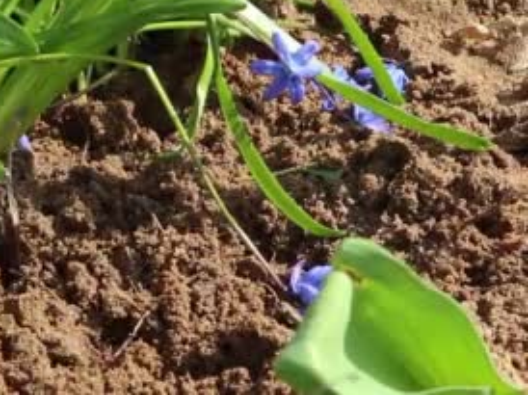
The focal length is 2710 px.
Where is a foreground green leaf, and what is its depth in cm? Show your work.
Pixel: (259, 160)
Edge pixels: (212, 29), (316, 236)
Size in the image = √((316 - 212)² + (236 - 29)²) = 232 px
True size ≈ 7.1 cm
Distance = focal length · true size / size in the image = 2710 · 7.1 / 232 = 82.9 cm
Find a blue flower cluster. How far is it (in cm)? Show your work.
Pixel: (309, 68)
Edge pixels: (253, 60), (403, 91)
Size in the image = √((403 - 253)² + (91 - 60)²) = 153 px
True size ≈ 4.9 cm
Distance = focal length · true size / size in the image = 2710 · 4.9 / 153 = 86.8 cm
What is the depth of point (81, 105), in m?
0.90
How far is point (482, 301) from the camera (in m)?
0.84
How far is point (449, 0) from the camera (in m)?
0.96
